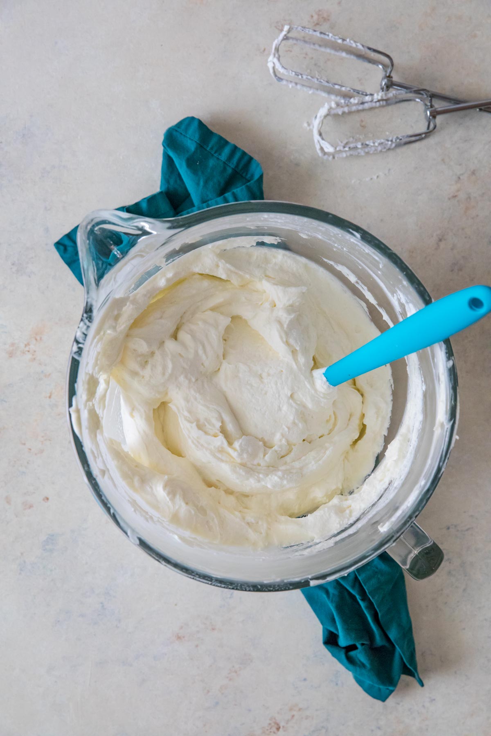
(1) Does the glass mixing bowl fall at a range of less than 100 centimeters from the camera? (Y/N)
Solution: Y
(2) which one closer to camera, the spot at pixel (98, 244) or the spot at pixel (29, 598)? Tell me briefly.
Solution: The spot at pixel (98, 244) is closer.
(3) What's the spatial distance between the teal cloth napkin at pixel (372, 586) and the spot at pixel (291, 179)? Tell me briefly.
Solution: The distance is about 27.6 centimeters.
